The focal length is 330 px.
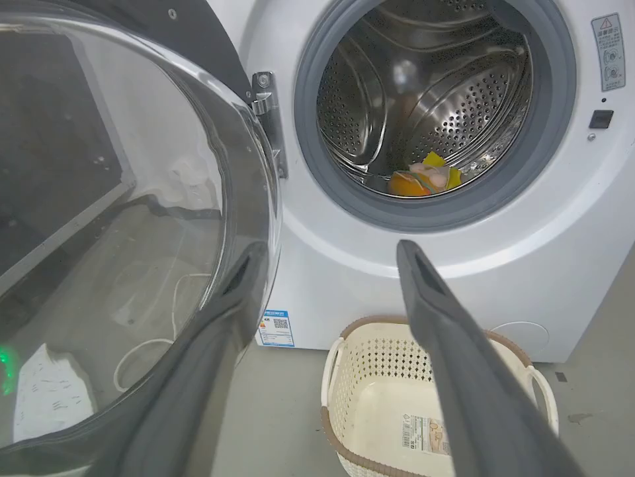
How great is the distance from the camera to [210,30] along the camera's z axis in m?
0.292

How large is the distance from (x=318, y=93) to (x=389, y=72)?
0.392 meters

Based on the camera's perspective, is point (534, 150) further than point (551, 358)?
No

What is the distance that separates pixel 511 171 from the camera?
0.425m

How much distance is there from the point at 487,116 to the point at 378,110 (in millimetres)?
247

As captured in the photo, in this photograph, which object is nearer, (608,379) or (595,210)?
(595,210)

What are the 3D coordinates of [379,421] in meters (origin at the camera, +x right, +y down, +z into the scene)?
(0.110, 0.326, 0.572)

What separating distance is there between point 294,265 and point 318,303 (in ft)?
0.308

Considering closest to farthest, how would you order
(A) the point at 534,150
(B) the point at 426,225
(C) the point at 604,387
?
(A) the point at 534,150
(B) the point at 426,225
(C) the point at 604,387

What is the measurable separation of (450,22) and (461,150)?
0.858 feet

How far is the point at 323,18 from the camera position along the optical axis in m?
0.362

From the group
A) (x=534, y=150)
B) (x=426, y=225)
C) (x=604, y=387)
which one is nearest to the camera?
(x=534, y=150)

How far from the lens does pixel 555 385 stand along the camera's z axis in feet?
1.921

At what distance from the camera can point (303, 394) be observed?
0.632m

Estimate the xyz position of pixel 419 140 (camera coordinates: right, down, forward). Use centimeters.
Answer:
(25.1, -24.0, 77.6)

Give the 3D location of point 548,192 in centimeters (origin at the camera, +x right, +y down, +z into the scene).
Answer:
(31.8, -6.3, 42.1)

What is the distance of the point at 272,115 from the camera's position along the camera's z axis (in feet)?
1.386

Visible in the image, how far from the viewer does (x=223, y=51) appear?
0.311 meters

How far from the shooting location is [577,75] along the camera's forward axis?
1.119 ft

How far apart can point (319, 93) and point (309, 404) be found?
54.1 cm

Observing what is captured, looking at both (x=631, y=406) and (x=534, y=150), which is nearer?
(x=534, y=150)

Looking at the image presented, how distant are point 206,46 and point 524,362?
0.580 m

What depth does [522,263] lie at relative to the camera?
0.471 m
